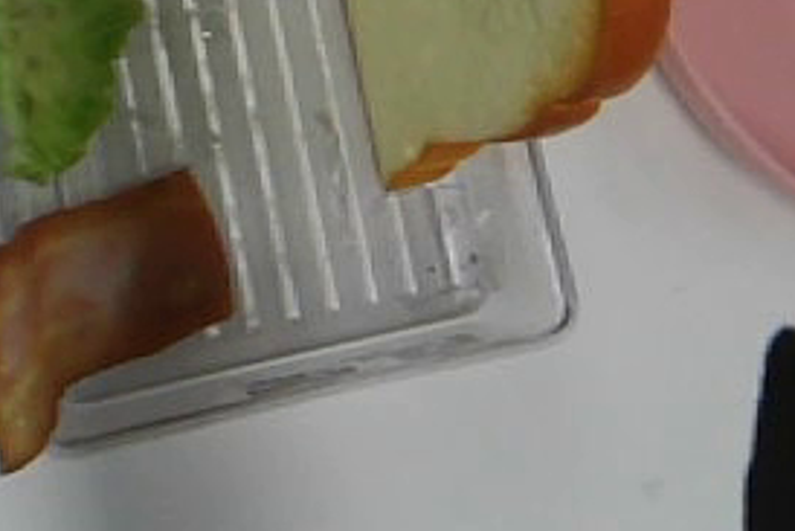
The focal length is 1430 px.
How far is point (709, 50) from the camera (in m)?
0.410
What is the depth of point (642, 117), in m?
0.411
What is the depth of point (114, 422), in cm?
37.4
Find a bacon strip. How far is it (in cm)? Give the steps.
Position in the image: (103, 282)
Edges: (26, 225), (124, 358)
Apparent span = sqrt((124 - 26)^2 + (358 - 225)^2) = 165 px
Actual span ≈ 4.4 cm
Depth = focal length * actual span / apparent span = 1430 * 4.4 / 165 = 38.1 cm
